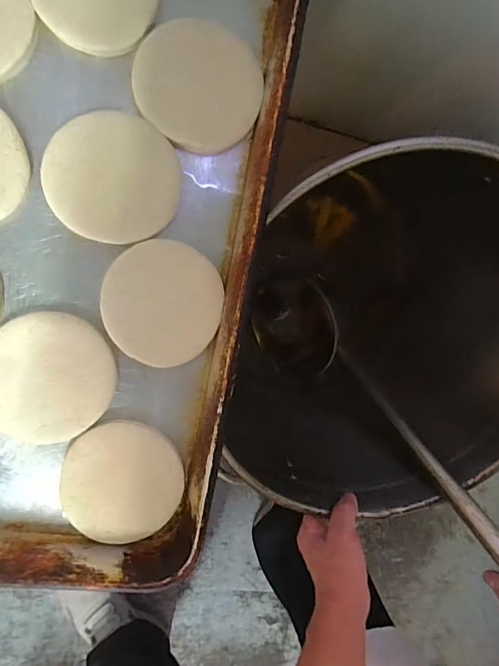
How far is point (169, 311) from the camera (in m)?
0.341
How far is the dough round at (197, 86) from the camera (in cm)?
34.3
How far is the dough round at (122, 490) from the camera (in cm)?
35.5
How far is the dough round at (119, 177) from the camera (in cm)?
33.0
